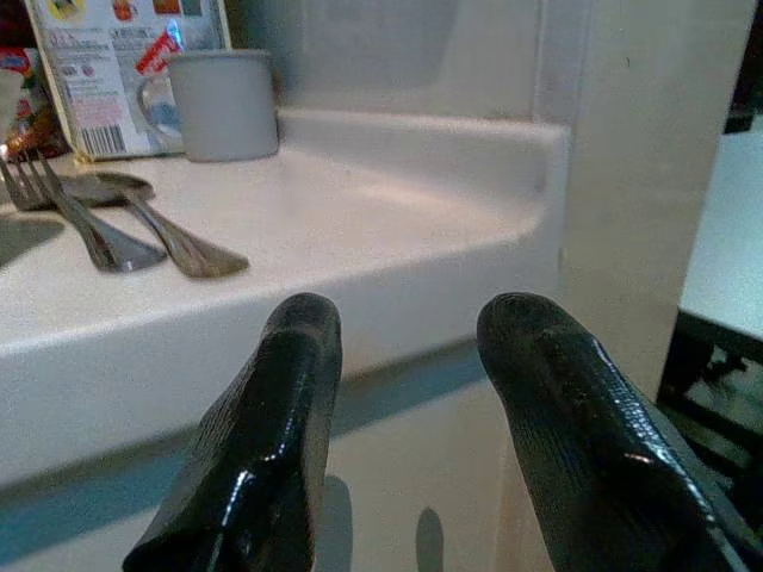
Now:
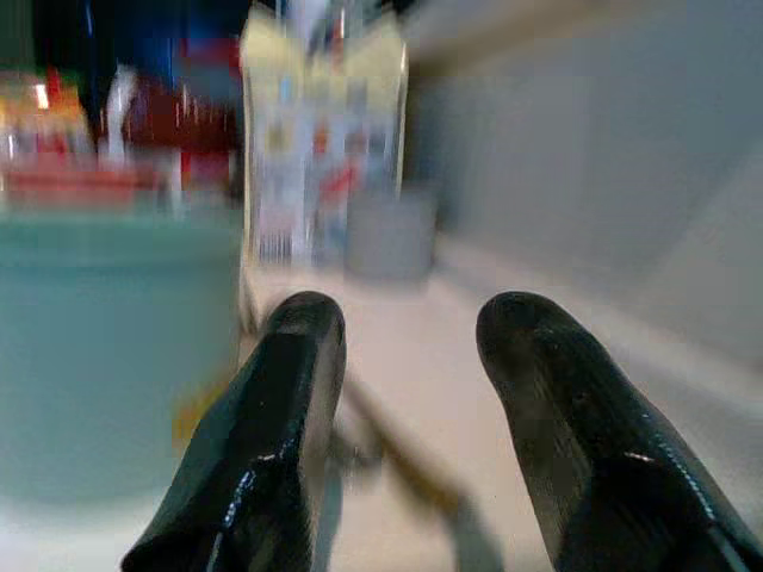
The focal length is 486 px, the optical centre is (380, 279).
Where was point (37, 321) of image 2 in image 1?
out of view
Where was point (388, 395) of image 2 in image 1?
[204, 223]
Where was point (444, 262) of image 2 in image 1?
[290, 129]
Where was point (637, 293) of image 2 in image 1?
[443, 82]
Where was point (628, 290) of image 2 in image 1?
[436, 82]
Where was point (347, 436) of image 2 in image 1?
[144, 251]
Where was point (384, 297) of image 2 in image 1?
[228, 169]
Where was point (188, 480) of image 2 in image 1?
on the gripper
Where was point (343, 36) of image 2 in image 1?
out of view
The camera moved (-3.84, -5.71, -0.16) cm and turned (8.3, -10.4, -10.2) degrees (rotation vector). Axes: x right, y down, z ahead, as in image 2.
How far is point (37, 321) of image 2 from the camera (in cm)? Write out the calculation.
Match in image 1: out of view, so can't triangulate
Depth by eye ≈ 12.1 cm
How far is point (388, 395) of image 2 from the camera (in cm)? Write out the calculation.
Match in image 1: (204, 223)
Lens distortion: small
With the camera's turn undone = (204, 223) rotated by (-8.3, 10.4, 10.2) degrees = (305, 273)
Shift in y = 273 - 395 = -122 px
Pixels from centre = 273 - 279 = -6 px
Depth = (focal length · move down - pixels from centre · move ahead) / shift = (486 · (-5.71) - (-6) · (-0.16)) / (-122) = (-2775.06 - 0.96) / (-122) = -2776.02 / (-122) = 22.8 cm
